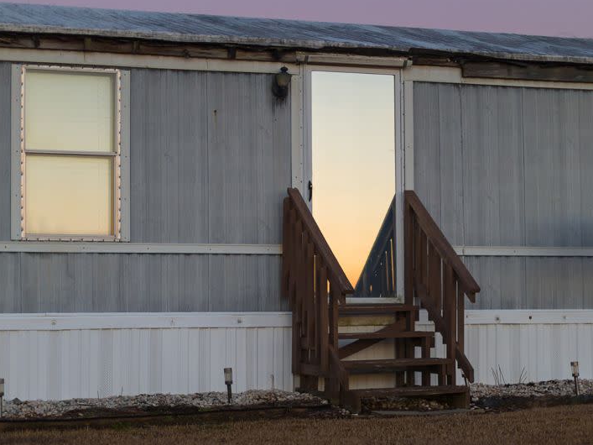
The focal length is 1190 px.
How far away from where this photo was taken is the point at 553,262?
36.1ft

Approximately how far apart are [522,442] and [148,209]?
3962 mm

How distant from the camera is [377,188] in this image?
10.6m

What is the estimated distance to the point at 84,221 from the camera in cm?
980

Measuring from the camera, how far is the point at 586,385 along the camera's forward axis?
1058 cm

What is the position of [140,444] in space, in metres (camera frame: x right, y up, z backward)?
(-0.97, -1.38, -7.42)

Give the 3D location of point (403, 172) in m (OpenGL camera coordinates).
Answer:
(0.95, 0.45, -10.59)

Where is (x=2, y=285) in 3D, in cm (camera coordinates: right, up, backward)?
(-235, -50, -959)

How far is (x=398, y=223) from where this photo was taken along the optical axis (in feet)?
34.6

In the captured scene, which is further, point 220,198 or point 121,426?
point 220,198

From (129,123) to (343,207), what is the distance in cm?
201

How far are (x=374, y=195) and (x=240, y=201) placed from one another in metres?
1.23

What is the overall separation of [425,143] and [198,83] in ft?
6.96

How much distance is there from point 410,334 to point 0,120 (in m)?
3.82

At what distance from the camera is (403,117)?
1061cm

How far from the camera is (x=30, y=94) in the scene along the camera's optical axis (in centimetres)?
978

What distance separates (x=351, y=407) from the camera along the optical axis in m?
9.02

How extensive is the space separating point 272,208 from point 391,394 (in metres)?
2.02

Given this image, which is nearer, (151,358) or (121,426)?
(121,426)

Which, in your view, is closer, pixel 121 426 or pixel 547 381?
pixel 121 426

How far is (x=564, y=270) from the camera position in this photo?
11039mm
